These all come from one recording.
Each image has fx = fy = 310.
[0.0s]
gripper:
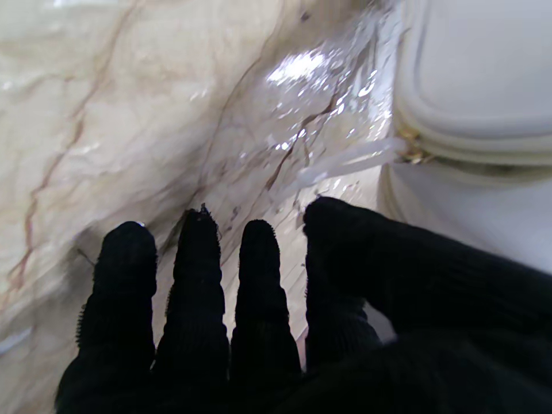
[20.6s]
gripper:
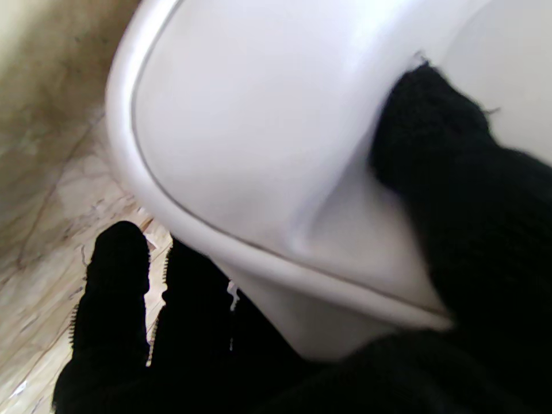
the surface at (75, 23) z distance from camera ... 63 millimeters
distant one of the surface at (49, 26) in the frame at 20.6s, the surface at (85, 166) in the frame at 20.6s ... the surface at (85, 166) in the frame at 20.6s
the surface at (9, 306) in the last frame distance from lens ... 94 millimeters
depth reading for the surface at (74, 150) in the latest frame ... 83 millimeters
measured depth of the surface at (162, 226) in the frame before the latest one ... 136 millimeters
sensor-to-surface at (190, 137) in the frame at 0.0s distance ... 128 millimeters
